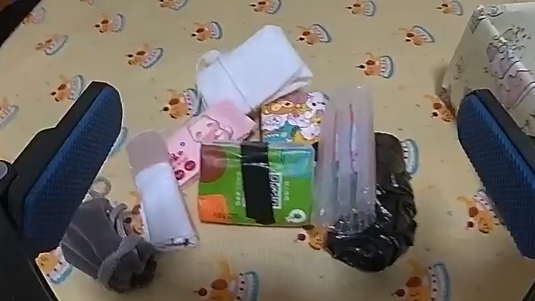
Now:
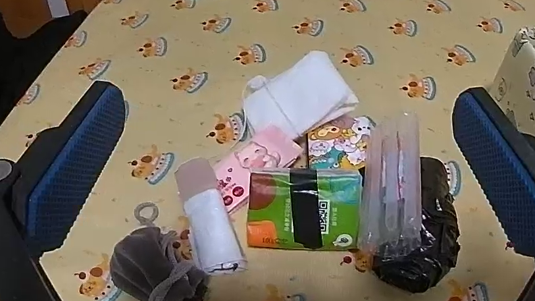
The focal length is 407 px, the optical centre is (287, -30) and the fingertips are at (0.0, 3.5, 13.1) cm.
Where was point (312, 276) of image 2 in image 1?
[265, 252]
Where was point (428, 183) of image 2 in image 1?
[382, 158]
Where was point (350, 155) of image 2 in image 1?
[304, 130]
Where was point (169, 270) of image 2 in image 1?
[118, 243]
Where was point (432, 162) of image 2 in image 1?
[388, 138]
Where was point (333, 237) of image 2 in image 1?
[285, 212]
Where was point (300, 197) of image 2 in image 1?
[250, 170]
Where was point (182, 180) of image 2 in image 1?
[134, 153]
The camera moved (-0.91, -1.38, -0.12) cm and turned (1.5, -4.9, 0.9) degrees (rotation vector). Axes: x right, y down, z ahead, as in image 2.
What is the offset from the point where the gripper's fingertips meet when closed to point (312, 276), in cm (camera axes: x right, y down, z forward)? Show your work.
Match in image 1: (265, 252)
Lens distortion: too large to triangulate
Depth by eye ≈ 20.6 cm
Right of the camera ≈ 1.7 cm
Down from the camera ≈ 19.6 cm
From the fingertips = (right, down, depth) − fingertips = (1.7, 19.6, 20.6) − (0.0, 3.5, 13.1) = (1.7, 16.1, 7.5) cm
Between the fingers? no
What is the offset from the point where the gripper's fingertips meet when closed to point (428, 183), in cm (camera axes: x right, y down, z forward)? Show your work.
Match in image 1: (382, 158)
Lens distortion: too large to triangulate
Depth by eye ≈ 23.3 cm
Right of the camera ≈ 9.4 cm
Down from the camera ≈ 14.2 cm
From the fingertips = (right, down, depth) − fingertips = (9.4, 14.2, 23.3) − (0.0, 3.5, 13.1) = (9.4, 10.7, 10.2) cm
Between the fingers? no
